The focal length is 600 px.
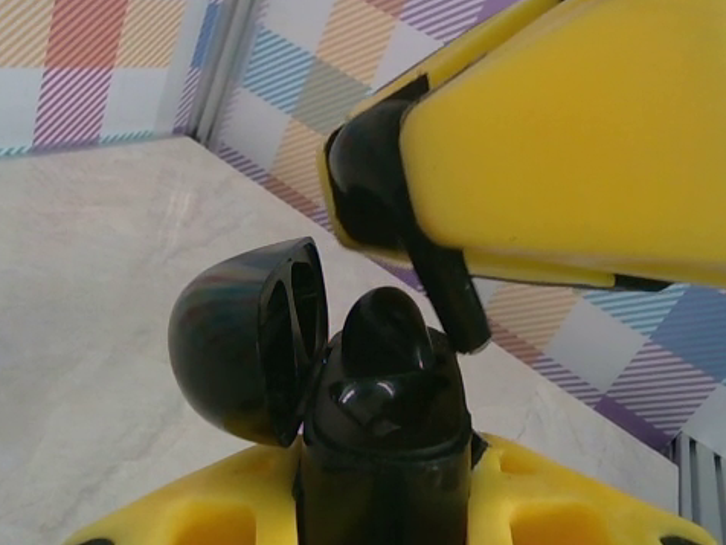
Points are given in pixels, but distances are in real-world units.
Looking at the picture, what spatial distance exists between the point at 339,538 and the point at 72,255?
0.510 m

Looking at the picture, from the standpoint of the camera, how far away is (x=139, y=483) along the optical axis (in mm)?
367

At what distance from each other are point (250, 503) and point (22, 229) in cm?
52.7

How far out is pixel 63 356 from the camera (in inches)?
16.55

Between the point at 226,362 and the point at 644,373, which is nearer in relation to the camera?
the point at 226,362

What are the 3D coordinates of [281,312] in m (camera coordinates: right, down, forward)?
(-0.010, 0.005, 0.077)

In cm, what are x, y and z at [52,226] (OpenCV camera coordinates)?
(-27.3, -4.1, 53.1)

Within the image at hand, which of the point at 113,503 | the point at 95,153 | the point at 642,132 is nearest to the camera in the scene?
the point at 642,132

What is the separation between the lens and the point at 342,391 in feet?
0.240

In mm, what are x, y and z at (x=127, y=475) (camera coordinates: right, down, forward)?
(-142, 122, 368)

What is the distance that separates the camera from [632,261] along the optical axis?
60mm

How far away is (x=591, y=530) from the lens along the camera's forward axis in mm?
64

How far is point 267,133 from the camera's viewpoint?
0.835 metres

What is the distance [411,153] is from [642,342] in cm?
70.2

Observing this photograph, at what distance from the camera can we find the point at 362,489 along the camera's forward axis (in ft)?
0.206

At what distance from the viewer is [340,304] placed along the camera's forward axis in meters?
0.619

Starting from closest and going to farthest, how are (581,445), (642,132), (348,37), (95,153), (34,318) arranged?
(642,132)
(34,318)
(581,445)
(95,153)
(348,37)

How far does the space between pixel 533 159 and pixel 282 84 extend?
31.25 inches

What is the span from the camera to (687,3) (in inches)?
2.07

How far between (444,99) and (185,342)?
0.040 m

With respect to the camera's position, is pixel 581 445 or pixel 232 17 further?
pixel 232 17

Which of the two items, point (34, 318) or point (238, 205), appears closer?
point (34, 318)

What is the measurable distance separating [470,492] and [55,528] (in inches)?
12.98
